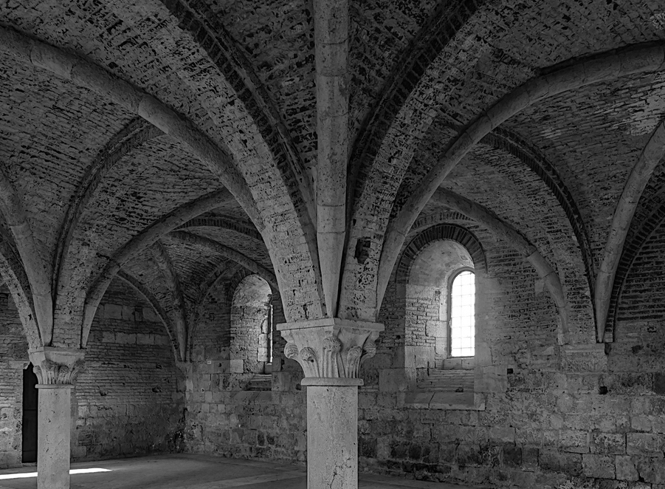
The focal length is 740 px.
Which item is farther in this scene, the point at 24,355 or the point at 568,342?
the point at 24,355

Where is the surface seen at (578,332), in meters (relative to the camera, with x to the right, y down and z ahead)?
(3.47, 1.25, 10.40)

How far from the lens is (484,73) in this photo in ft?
22.3

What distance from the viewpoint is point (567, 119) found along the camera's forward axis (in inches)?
332

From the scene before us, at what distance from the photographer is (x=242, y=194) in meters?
6.88

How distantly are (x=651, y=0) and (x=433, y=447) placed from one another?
26.5ft

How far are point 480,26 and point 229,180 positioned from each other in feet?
8.61

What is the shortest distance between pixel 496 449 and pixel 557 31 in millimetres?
7011

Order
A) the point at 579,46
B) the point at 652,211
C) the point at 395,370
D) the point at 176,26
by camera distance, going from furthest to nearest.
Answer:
the point at 395,370 > the point at 652,211 > the point at 579,46 > the point at 176,26

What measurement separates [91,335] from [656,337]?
37.9ft

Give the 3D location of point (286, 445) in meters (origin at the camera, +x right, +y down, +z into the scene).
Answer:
(-0.94, 4.11, 14.96)

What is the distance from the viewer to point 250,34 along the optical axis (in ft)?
18.8

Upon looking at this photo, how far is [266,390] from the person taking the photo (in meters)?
15.7

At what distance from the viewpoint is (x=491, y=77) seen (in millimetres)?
6869

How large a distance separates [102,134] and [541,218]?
18.8 feet

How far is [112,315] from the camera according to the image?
16.7 m

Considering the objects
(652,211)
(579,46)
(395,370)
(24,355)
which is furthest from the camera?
(24,355)

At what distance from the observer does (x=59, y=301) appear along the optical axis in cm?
958

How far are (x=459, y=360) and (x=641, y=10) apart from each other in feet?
25.6

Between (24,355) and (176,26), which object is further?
(24,355)

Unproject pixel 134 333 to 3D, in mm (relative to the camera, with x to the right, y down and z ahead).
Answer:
(-4572, 2066, 17093)

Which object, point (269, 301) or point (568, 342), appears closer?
point (568, 342)

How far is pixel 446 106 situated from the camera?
667 centimetres
